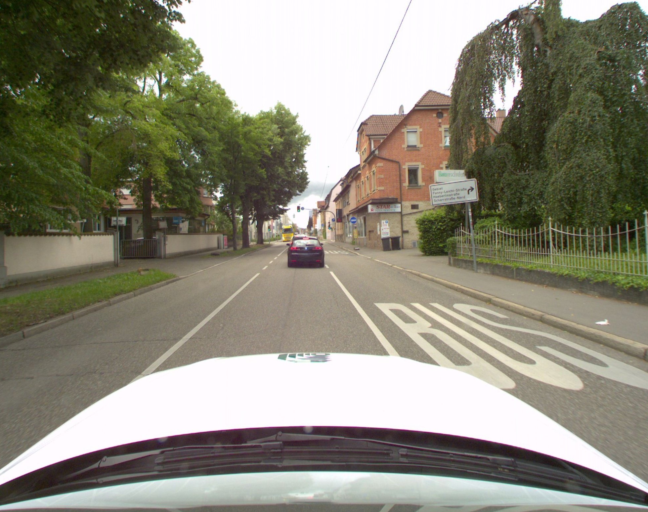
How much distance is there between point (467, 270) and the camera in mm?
12303

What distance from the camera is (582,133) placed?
9.88 m

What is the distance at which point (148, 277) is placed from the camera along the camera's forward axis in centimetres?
1039

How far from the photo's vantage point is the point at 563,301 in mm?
6775

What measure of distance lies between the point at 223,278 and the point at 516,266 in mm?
9435

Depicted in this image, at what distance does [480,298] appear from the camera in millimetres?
7907

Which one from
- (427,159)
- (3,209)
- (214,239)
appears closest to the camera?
(3,209)

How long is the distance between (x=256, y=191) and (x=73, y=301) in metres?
27.1

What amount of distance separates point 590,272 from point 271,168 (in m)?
29.7

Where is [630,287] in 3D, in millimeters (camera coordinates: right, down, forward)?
(5660, 546, 6502)

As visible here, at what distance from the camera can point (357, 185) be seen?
3526cm

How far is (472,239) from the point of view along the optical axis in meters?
13.6

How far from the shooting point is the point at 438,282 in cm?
1033

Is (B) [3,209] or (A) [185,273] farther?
(A) [185,273]

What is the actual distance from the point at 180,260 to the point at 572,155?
65.5ft

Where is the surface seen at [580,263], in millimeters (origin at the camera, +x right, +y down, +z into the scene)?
(6675, 155, 9018)

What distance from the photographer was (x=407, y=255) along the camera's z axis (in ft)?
65.6

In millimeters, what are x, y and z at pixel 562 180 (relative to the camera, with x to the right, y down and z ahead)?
(7040, -2242, 9977)

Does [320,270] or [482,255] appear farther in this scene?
[320,270]

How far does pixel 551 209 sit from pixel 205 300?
10669 mm

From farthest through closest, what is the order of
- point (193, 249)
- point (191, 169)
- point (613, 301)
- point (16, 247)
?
point (193, 249)
point (191, 169)
point (16, 247)
point (613, 301)

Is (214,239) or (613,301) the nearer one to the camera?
(613,301)

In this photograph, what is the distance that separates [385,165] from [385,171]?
493 millimetres
